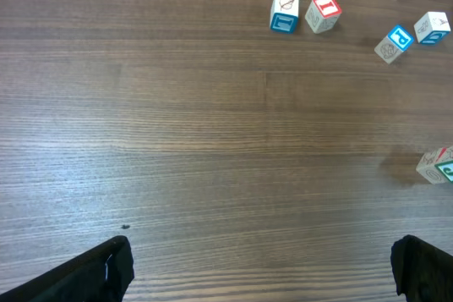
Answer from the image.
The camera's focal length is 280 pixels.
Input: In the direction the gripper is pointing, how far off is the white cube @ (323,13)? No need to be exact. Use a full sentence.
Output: Moving straight along its axis, the tool tip reaches the level of the white cube @ (323,13) after 31 cm.
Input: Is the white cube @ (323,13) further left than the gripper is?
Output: No
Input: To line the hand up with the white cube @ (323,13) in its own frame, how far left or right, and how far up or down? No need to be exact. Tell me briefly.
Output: Move 7 cm to the right and 8 cm up.
